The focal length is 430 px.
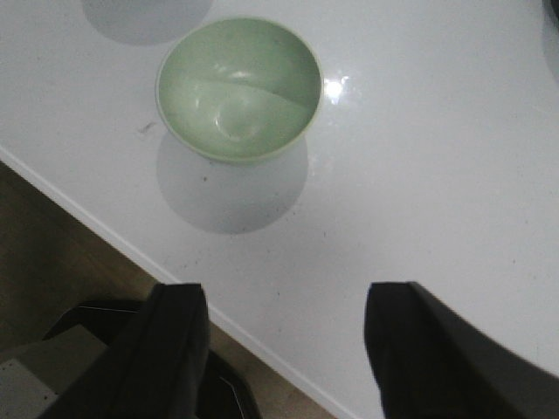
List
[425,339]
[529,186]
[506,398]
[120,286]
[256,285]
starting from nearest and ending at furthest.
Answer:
[506,398] < [425,339] < [256,285] < [529,186] < [120,286]

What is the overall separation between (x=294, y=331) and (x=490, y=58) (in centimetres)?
32.2

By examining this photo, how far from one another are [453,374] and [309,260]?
0.935ft

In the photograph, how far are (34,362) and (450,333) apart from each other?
82.4cm

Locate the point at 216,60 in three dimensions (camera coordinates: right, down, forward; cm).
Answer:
(-5.4, -12.4, 38.7)

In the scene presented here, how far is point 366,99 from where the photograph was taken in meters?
0.410

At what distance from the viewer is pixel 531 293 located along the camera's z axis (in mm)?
356

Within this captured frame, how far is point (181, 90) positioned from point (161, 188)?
87mm

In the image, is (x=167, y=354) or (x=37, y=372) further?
(x=37, y=372)

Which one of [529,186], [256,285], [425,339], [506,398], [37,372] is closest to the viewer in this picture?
[506,398]

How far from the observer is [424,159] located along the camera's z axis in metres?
0.392

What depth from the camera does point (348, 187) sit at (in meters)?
0.383

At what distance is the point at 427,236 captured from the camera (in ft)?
1.214

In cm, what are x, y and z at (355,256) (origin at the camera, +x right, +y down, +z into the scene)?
(6.7, 4.8, 36.5)

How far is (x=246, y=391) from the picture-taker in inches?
41.43

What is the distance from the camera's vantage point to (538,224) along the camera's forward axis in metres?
0.374

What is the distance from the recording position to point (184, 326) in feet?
0.300

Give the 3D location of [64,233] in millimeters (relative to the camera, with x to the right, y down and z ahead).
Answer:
(-579, 93, 1180)

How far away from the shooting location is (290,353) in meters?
0.341

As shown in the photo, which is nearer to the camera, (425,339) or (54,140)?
(425,339)

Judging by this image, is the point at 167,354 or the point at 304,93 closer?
the point at 167,354

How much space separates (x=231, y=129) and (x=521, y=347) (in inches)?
11.92
